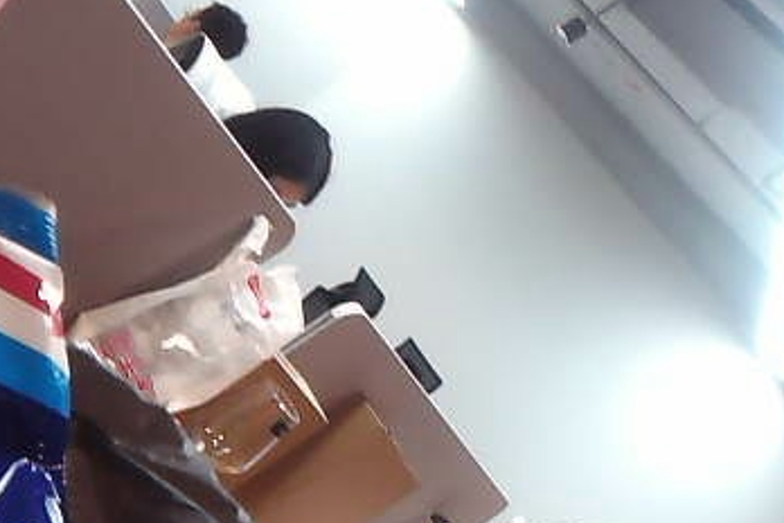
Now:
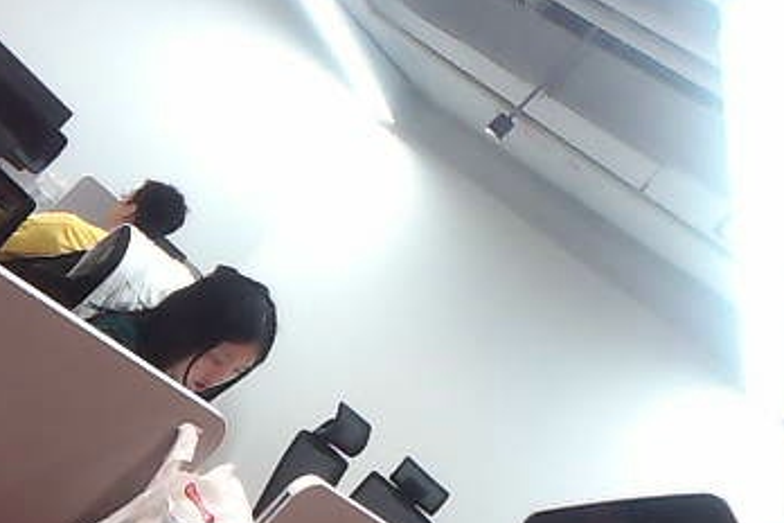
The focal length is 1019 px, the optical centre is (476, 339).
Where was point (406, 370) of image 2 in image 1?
[426, 255]
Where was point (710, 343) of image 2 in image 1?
[728, 293]
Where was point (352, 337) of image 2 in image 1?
[379, 210]
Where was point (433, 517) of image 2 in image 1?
[429, 392]
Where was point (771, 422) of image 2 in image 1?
[766, 381]
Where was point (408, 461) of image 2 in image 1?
[411, 342]
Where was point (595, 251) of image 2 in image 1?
[637, 178]
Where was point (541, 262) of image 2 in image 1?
[581, 177]
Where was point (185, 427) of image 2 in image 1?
[260, 220]
